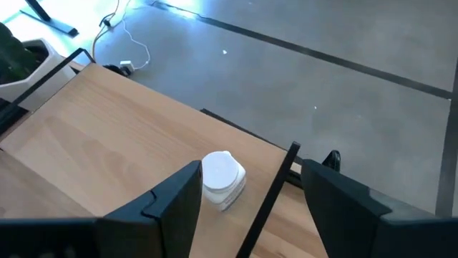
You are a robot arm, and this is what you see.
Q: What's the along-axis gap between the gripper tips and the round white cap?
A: Approx. 106 mm
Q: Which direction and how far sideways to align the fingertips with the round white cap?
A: 24 mm to the left
